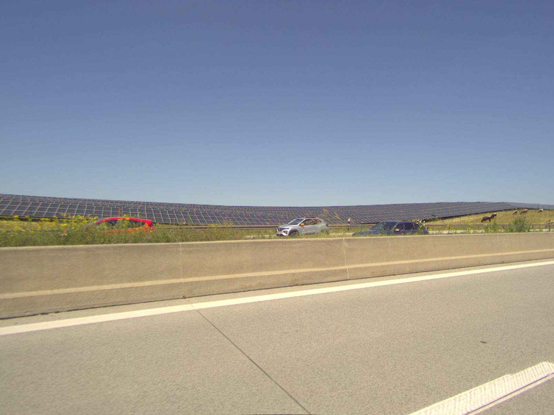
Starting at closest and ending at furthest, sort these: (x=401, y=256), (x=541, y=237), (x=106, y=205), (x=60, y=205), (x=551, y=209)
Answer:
(x=401, y=256), (x=541, y=237), (x=60, y=205), (x=106, y=205), (x=551, y=209)

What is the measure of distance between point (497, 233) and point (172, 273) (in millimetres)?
10311

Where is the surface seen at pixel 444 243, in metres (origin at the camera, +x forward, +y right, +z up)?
(9.44, 4.70, -0.96)

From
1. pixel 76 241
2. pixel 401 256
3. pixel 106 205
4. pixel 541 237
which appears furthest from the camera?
pixel 106 205

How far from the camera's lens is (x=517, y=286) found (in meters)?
6.80

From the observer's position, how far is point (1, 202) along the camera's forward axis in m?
44.1

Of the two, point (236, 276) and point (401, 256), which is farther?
point (401, 256)

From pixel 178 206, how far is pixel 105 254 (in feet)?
194

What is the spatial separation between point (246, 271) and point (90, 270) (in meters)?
2.56

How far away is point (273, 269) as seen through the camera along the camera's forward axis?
6506mm

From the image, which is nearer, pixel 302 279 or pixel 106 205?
pixel 302 279

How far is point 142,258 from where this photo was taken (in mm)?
5575

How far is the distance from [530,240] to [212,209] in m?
57.3

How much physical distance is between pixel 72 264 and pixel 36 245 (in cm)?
53

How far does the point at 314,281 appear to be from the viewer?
7066 millimetres

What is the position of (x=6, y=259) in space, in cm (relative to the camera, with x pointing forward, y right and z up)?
(473, -369, -68)

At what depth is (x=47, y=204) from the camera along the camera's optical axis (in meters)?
46.2

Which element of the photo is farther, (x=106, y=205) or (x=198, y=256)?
(x=106, y=205)

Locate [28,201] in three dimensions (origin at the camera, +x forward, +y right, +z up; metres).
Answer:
(45.68, -32.74, 0.73)

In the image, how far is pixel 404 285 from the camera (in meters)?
6.57

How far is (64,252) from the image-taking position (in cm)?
506

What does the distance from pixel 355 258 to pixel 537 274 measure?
4.60m

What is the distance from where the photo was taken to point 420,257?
29.0 feet
